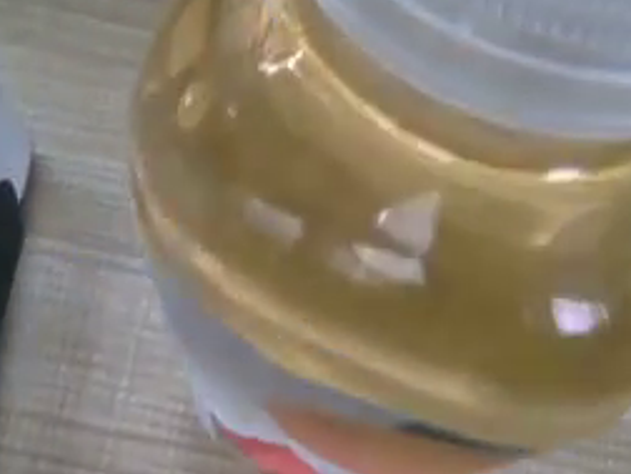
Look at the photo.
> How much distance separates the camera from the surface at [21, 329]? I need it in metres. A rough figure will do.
That's 0.21 m.
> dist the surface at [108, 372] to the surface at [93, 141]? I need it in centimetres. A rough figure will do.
Best guess: 7 cm.
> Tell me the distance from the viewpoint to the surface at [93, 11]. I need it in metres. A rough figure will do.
Around 0.24 m.
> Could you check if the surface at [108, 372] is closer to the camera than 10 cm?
no
